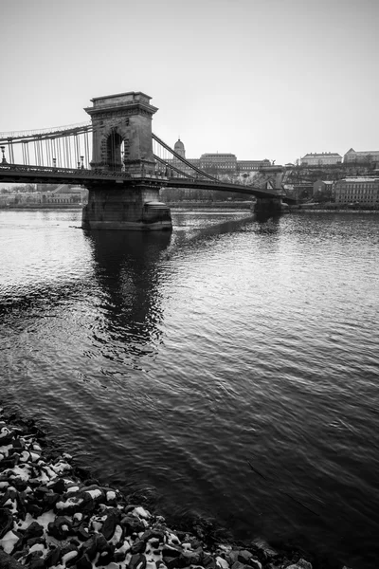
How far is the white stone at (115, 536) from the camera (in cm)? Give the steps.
Edge pixels: (121, 527), (113, 545)
Physical size ~ 31.5 cm
Size in pixels = sqrt((121 - 113)**2 + (545 - 527)**2) = 20 px
Focal length ~ 370 px
Depth = focal length * physical size / size in pixels = 370 * 31.5 / 20 = 582.8 cm
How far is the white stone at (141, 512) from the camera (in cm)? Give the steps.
Edge pixels: (134, 508), (150, 517)
Physical size ~ 34.3 cm
Size in pixels = sqrt((150 - 134)**2 + (517 - 508)**2) = 18 px
Depth = focal length * physical size / size in pixels = 370 * 34.3 / 18 = 705.1 cm
